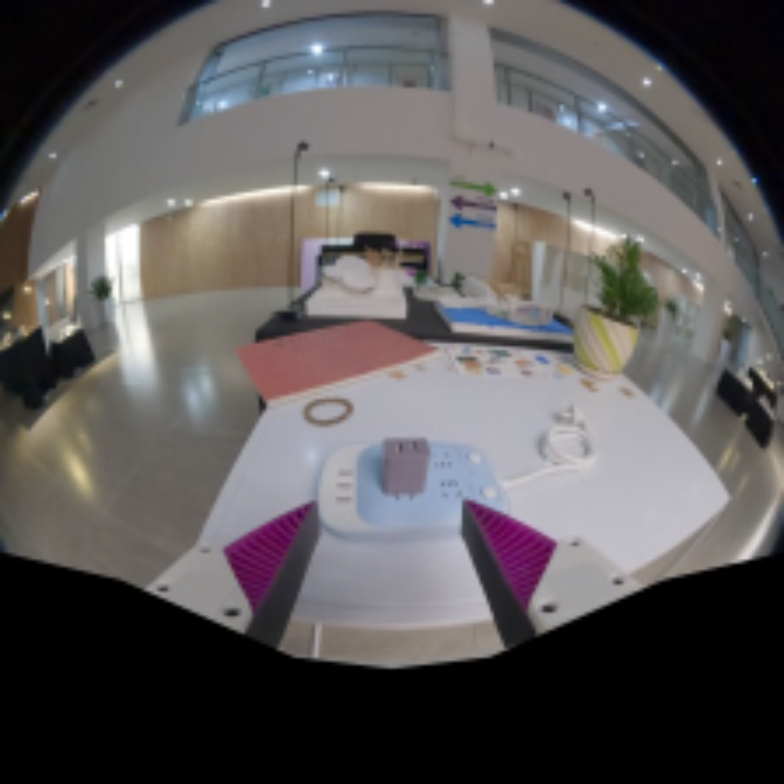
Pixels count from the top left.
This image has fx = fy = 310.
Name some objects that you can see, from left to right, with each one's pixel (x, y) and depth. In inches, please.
1. red folder: [285, 369]; 21.4 in
2. blue white power strip: [351, 502]; 10.6 in
3. black chair: [376, 239]; 143.5 in
4. blue book: [460, 320]; 36.2 in
5. striped plant pot: [603, 344]; 22.3 in
6. green potted plant: [607, 337]; 21.9 in

